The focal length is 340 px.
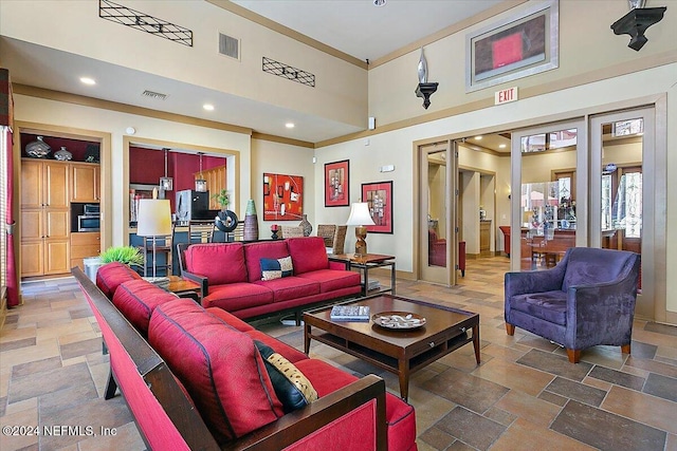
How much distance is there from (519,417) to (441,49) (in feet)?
18.0

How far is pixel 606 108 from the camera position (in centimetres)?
406

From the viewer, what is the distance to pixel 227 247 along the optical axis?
3.71m

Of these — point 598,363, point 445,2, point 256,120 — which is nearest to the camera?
point 598,363

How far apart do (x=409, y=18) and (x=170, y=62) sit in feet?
11.7

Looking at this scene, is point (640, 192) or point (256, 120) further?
point (256, 120)

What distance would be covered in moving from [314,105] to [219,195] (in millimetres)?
2605

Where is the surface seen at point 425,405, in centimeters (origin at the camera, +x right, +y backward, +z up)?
(55, -216, -114)

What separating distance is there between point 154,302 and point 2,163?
424 centimetres

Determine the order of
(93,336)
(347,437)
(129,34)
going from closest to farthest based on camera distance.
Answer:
1. (347,437)
2. (93,336)
3. (129,34)

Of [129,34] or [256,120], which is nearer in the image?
[129,34]

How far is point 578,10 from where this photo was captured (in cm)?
424

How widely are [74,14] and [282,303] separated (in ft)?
12.6

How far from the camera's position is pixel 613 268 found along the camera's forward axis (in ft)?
10.1

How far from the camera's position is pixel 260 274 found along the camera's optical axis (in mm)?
3859

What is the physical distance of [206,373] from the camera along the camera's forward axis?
3.05 feet

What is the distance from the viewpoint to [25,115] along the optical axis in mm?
4574

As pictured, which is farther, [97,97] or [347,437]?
[97,97]

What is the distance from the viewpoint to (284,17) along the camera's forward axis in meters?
5.23

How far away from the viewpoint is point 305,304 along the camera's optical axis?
146 inches

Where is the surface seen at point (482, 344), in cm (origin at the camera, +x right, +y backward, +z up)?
(134, -315, -111)

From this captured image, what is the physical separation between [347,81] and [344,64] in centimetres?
31

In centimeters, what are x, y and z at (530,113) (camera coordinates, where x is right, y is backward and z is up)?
(266, -471, 155)
